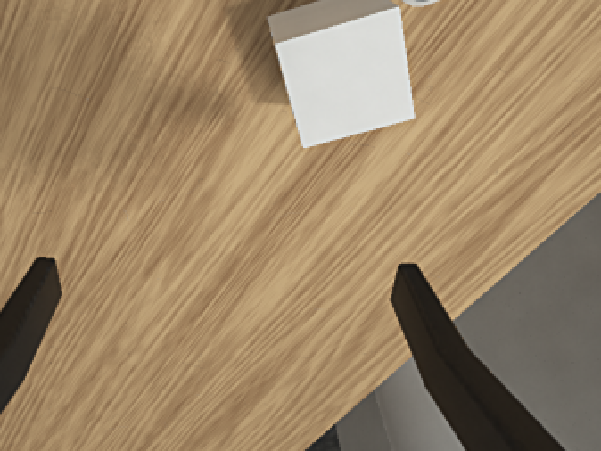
Q: From where this photo was taken, how far away is the surface at (250,145) (cm)? A rough figure will do.
A: 21 centimetres
Q: Which is the more distant of the cube @ (343,65) and the surface at (585,423)?
A: The surface at (585,423)
Q: What distance separates the surface at (398,168) from the camera (cm)? A rough figure will do.
A: 23 centimetres
Q: Tell me how far into the scene the surface at (516,307) sits, measured from the camera. In cm, please. A rough figure will do.
A: 67 centimetres
